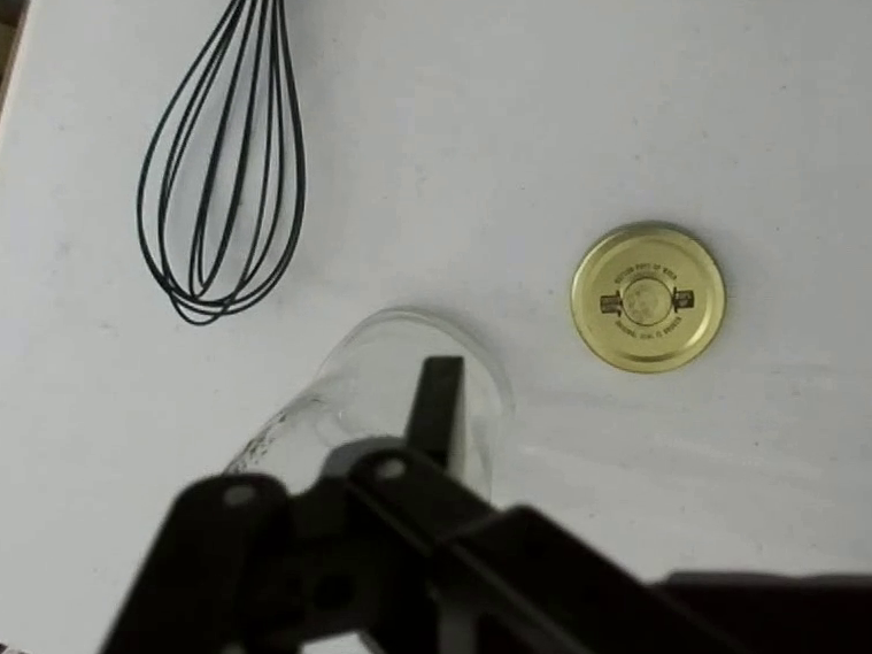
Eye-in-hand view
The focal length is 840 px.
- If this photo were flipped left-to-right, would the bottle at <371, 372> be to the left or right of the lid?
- right
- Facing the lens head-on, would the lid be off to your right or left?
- left
